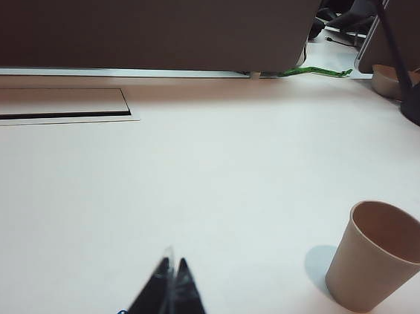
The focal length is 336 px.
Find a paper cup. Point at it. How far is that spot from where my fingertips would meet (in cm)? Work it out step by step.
Where the fingertips would meet: at (172, 272), depth ≈ 9.5 cm
Paper cup: at (382, 266), depth ≈ 29.0 cm
Ahead = object depth − fingertip depth = 29.0 − 9.5 = 19.5 cm
Right of the fingertips ≈ 16.0 cm
Down from the fingertips ≈ 7.3 cm
Distance = √(ahead² + right² + down²) = √(19.5² + 16.0² + 7.3²) = 26.3 cm
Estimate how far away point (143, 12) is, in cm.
58.5
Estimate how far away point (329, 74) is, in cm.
90.5
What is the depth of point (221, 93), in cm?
68.2
